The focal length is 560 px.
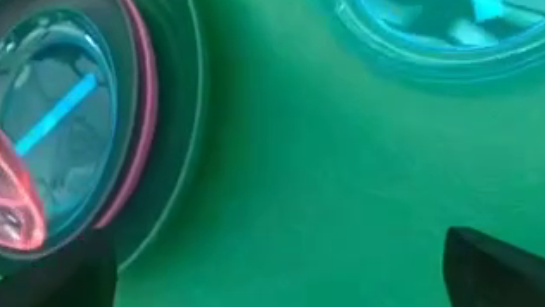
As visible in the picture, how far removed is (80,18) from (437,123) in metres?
0.222

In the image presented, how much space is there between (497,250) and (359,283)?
0.191 metres

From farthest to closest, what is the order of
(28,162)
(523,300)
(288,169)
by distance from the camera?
1. (28,162)
2. (288,169)
3. (523,300)

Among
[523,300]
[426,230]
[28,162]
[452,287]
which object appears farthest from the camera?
[28,162]

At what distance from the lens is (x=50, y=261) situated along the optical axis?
0.086m

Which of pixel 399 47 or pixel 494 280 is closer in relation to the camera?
pixel 494 280

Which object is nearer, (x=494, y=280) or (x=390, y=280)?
(x=494, y=280)

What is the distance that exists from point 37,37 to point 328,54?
19.9 cm

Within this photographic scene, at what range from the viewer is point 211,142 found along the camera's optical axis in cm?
33.5

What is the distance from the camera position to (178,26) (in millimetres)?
319

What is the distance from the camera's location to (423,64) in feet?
0.908

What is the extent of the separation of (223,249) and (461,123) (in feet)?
0.478

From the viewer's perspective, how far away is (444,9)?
274 millimetres

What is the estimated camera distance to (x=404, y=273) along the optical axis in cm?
27.1

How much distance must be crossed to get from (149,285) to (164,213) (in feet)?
0.220

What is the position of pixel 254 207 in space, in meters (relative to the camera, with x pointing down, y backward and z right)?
(0.031, -0.316, -0.011)

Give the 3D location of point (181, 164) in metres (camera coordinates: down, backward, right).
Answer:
(0.006, -0.303, -0.050)

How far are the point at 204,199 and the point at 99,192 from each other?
6.2 cm

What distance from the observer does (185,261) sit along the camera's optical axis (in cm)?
33.4

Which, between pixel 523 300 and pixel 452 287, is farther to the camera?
pixel 452 287

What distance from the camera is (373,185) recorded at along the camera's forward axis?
0.931ft

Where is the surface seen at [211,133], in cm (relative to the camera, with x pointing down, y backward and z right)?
(-1.2, -33.6, -3.7)

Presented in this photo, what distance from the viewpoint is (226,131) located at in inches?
13.05
